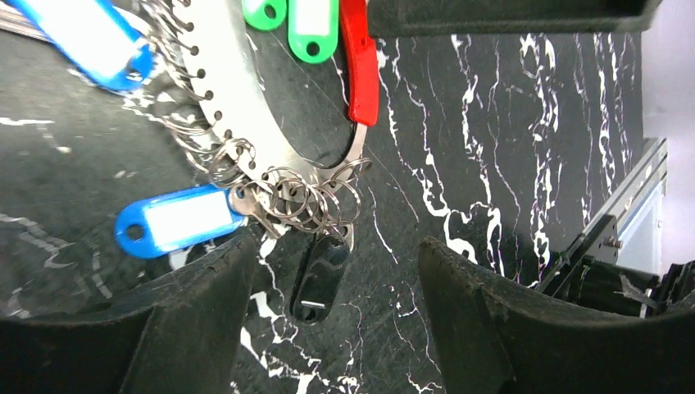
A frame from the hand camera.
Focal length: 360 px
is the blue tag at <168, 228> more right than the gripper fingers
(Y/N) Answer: N
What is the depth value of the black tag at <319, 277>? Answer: 17.9 cm
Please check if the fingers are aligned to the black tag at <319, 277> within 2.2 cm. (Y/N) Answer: N
